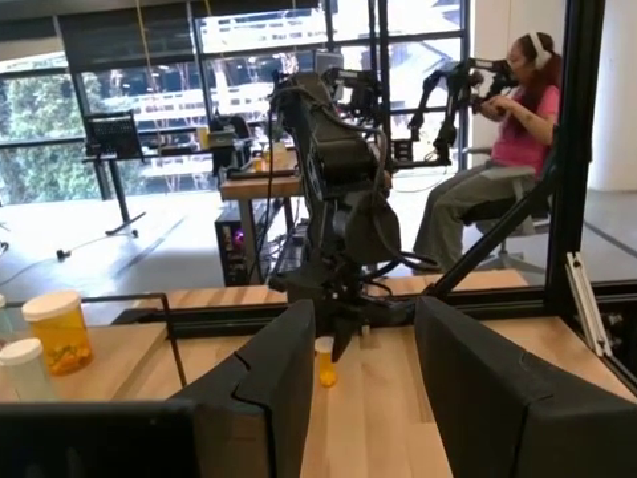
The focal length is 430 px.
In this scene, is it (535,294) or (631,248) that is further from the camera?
(631,248)

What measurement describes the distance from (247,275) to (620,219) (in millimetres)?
3011

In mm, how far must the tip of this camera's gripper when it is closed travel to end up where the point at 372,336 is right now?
582

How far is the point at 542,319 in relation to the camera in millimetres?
675

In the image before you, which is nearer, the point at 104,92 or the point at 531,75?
the point at 531,75

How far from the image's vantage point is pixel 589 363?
1.848ft

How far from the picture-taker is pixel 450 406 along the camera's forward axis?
82mm

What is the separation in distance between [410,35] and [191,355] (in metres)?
3.83

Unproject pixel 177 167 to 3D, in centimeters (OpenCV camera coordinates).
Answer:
(-137.5, -69.0, 420.0)

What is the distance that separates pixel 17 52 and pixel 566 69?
16.357ft

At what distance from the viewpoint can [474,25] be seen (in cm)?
360.4

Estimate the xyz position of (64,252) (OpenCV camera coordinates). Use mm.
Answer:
(-2116, 117, 3580)

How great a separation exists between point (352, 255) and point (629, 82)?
4.26 metres

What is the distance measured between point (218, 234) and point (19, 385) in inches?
94.06

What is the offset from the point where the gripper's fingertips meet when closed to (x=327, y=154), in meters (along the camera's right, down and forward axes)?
(-0.001, -0.120, 0.402)

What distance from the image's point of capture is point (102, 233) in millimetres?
4040

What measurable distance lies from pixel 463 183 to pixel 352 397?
1.92 m

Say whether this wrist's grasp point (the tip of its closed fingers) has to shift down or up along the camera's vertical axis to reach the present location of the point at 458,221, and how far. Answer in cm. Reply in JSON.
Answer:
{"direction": "up", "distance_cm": 11.3}

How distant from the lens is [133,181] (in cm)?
428.0

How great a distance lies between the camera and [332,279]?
54.1cm

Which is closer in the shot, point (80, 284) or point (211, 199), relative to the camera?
point (80, 284)

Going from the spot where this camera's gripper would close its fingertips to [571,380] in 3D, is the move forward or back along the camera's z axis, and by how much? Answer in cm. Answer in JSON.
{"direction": "back", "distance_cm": 4.5}

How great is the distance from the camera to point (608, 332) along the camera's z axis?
0.68 m

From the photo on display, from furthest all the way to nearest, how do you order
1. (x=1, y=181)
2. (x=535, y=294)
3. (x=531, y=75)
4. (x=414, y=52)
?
(x=1, y=181), (x=414, y=52), (x=531, y=75), (x=535, y=294)

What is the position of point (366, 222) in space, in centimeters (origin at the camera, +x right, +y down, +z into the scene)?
(5.4, -1.8, 47.6)

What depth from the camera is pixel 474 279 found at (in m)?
0.80

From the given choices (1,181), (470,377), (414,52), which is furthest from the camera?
(1,181)
